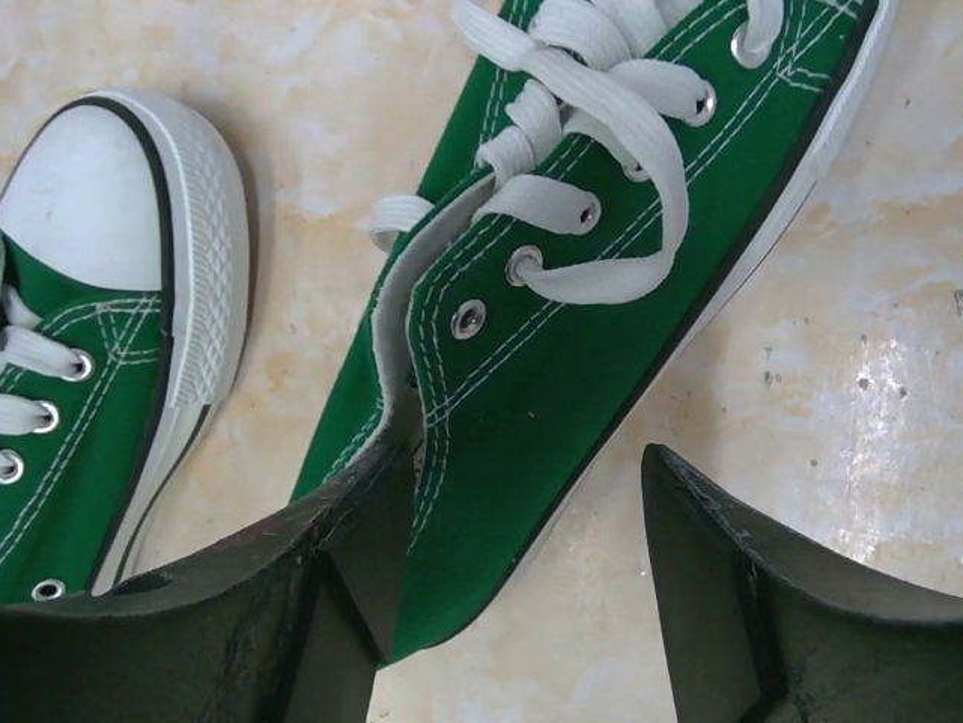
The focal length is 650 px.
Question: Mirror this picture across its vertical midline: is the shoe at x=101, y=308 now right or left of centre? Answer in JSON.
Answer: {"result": "right"}

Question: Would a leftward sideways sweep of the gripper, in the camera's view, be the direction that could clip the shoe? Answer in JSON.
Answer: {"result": "yes"}

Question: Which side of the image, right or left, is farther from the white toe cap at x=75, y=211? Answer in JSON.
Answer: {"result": "right"}

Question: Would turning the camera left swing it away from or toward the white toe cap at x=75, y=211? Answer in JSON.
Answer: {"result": "toward"}

